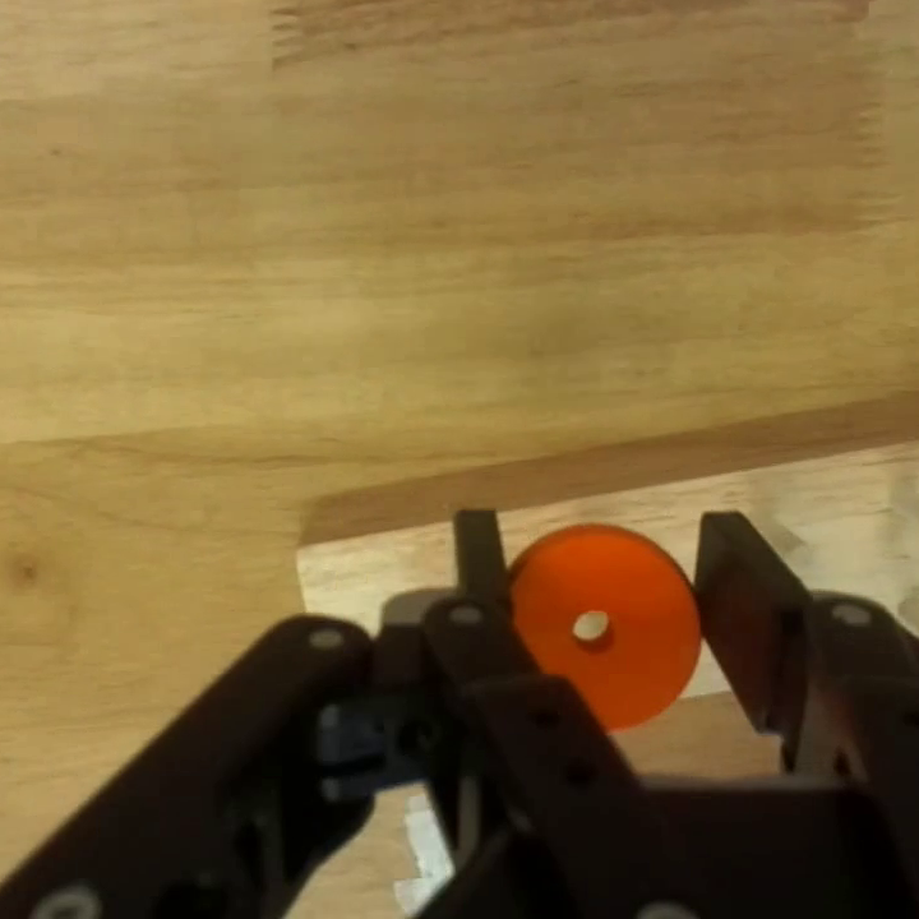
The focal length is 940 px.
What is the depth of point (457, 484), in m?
0.230
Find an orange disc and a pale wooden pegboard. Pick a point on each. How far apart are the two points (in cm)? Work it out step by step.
Orange disc: at (604, 604), depth ≈ 17.0 cm
Pale wooden pegboard: at (881, 559), depth ≈ 23.1 cm
Gap in the image plane ≈ 8.0 cm
Depth gap = 23.1 - 17.0 = 6.1 cm
Distance = √(gap in the image plane² + depth gap²) = √(8.0² + 6.1²) = 10.1 cm
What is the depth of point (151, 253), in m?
0.218
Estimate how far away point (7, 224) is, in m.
0.217
